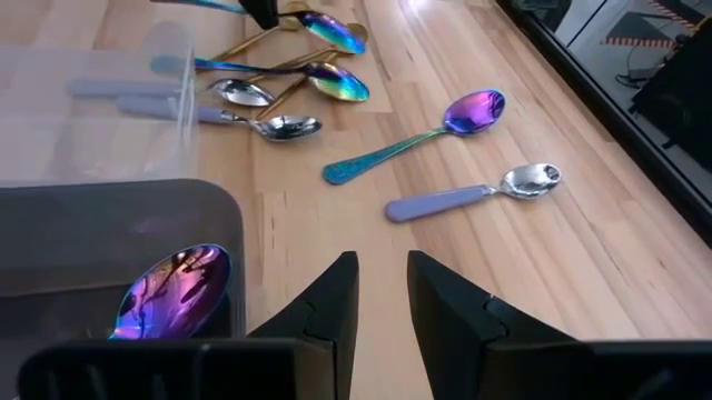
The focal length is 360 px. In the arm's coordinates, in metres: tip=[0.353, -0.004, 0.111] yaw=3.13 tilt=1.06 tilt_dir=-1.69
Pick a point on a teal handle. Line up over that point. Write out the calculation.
Teal handle: pixel (363, 165)
Where the gripper would land: (334, 370)
Offset right in the picture ≈ 0.018 m
Offset up in the picture ≈ 0.158 m
Picture right, in the arm's axes = (cos(yaw), sin(yaw)) = (cos(3.13), sin(3.13)) = (-1.000, 0.012)
Picture up, in the arm's axes = (-sin(yaw), cos(yaw)) = (-0.012, -1.000)
Move = offset right · picture right + offset up · picture up = 0.018 · (-1.000, 0.012) + 0.158 · (-0.012, -1.000) = (-0.020, -0.158) m
New position = tip + move = (0.353, -0.004) + (-0.020, -0.158) = (0.333, -0.162) m
Distance to move = √((-0.020)² + (-0.158)²) = 0.159 m
Lined up already (within 0.02 m)? 0.159 ≥ 0.02, so no
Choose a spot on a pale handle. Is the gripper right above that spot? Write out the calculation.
Pale handle: pixel (437, 205)
Where the gripper would land: (334, 370)
Offset right in the picture ≈ 0.076 m
Offset up in the picture ≈ 0.122 m
Picture right, in the arm's axes = (cos(yaw), sin(yaw)) = (cos(3.13), sin(3.13)) = (-1.000, 0.012)
Picture up, in the arm's axes = (-sin(yaw), cos(yaw)) = (-0.012, -1.000)
Move = offset right · picture right + offset up · picture up = 0.076 · (-1.000, 0.012) + 0.122 · (-0.012, -1.000) = (-0.077, -0.121) m
New position = tip + move = (0.353, -0.004) + (-0.077, -0.121) = (0.276, -0.125) m
Distance to move = √((-0.077)² + (-0.121)²) = 0.143 m
Lined up (within 0.02 m)? 0.143 ≥ 0.02, so no
